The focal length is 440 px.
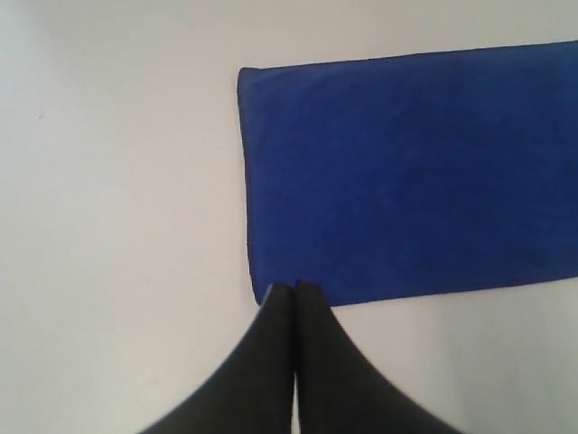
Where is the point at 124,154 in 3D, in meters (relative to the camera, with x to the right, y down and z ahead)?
(-0.171, -0.045, 0.469)

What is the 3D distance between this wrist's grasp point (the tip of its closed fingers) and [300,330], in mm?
30

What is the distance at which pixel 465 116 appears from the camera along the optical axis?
46.0 centimetres

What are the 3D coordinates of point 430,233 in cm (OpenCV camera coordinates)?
(12.8, 3.3, 39.9)

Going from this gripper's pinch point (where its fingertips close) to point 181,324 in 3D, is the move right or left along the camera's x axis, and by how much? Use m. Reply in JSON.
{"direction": "left", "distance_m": 0.088}

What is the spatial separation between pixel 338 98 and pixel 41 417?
1.268ft

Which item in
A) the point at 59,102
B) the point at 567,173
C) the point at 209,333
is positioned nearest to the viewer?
the point at 209,333

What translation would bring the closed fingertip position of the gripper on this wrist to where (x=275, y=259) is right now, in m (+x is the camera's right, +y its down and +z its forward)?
(-0.012, 0.023, 0.269)

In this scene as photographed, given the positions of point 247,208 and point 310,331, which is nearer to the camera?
point 310,331

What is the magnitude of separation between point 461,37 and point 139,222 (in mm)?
432

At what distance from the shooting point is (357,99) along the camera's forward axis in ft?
1.565

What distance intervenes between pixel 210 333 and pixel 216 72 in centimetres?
31.1

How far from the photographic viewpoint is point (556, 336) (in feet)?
1.138

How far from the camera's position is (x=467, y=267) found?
38.0 centimetres

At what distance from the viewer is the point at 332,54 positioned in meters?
0.539

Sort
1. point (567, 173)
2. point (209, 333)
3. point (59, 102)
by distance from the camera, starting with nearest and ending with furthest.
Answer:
1. point (209, 333)
2. point (567, 173)
3. point (59, 102)

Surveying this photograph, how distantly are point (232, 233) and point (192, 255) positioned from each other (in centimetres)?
4.1

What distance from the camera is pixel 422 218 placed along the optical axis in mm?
408

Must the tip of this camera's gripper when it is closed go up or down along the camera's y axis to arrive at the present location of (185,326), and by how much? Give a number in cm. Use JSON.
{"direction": "down", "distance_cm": 7.4}

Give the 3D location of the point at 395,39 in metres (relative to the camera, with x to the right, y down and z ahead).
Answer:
(0.132, -0.193, 0.549)

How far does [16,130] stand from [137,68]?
0.492 feet

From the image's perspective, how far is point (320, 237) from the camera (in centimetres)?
40.0

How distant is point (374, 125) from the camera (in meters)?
0.463

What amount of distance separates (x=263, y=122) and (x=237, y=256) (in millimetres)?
153

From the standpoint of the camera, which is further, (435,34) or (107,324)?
(435,34)

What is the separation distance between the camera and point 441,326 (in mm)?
354
